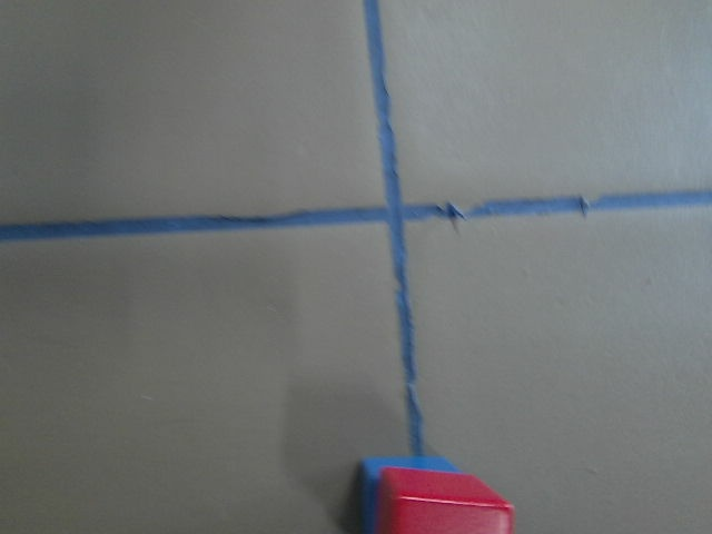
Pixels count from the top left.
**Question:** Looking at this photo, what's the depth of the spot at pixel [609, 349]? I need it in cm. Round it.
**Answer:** about 33 centimeters

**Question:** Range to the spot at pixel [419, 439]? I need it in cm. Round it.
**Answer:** about 31 centimeters

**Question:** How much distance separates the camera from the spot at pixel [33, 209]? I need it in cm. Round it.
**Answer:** about 31 centimeters

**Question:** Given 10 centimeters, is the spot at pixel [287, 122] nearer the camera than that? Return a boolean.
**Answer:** false

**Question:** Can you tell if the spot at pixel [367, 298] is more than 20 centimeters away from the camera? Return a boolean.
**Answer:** true

